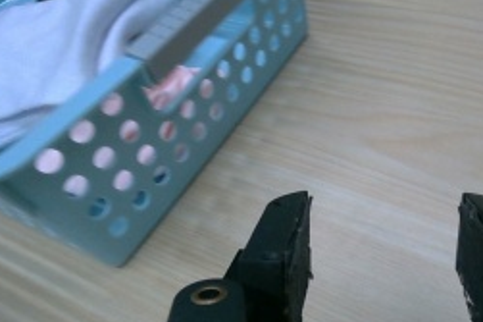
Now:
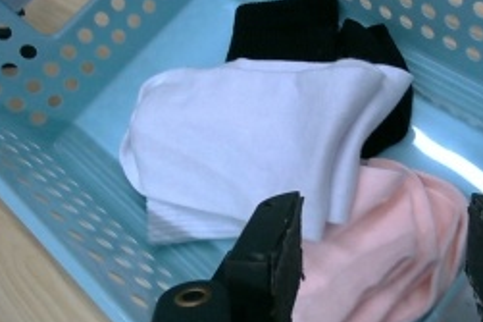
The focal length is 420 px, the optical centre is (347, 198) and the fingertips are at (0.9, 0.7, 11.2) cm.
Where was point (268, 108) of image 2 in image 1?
[44, 22]
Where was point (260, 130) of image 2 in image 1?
[34, 37]
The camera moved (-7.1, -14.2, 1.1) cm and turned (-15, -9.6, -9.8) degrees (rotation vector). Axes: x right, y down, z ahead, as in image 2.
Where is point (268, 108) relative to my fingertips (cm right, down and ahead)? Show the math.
In image 1: (44, 22)
Lens distortion: small
Without the rotation = (44, 22) rotated by (15, 9.6, 9.8) degrees = (145, -149)
Disparity in y = -149 - 108 = -257 px
Pixels from centre = -149 - 198 = -347 px
Depth = (focal length * move down - pixels from centre * move ahead) / disparity = (420 * (-14.2) - (-347) * 1.1) / (-257) = (-5964 - (-381.7)) / (-257) = -5582.3 / (-257) = 21.7 cm
Right of the camera = (x - centre x) * depth / focal length = (268 - 347) * 21.7 / 420 = -4.1 cm
Down from the camera = (y - centre y) * depth / focal length = (108 - 198) * 21.7 / 420 = -4.7 cm
From the fingertips = (right, down, depth) - fingertips = (-4.1, -4.7, 21.7) - (0.9, 0.7, 11.2) = (-5.0, -5.4, 10.5) cm
Would the fingertips close on that exact spot? no
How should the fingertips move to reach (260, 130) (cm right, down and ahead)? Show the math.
In image 1: (34, 37)
Lens distortion: small
Without the rotation = (34, 37) rotated by (15, 9.6, 9.8) degrees = (135, -131)
Disparity in y = -131 - 130 = -261 px
Pixels from centre = -131 - 198 = -329 px
Depth = (focal length * move down - pixels from centre * move ahead) / disparity = (420 * (-14.2) - (-329) * 1.1) / (-261) = (-5964 - (-361.9)) / (-261) = -5602.1 / (-261) = 21.5 cm
Right of the camera = (x - centre x) * depth / focal length = (260 - 347) * 21.5 / 420 = -4.5 cm
Down from the camera = (y - centre y) * depth / focal length = (130 - 198) * 21.5 / 420 = -3.5 cm
From the fingertips = (right, down, depth) - fingertips = (-4.5, -3.5, 21.5) - (0.9, 0.7, 11.2) = (-5.4, -4.2, 10.3) cm
Would the fingertips close on that exact spot? no
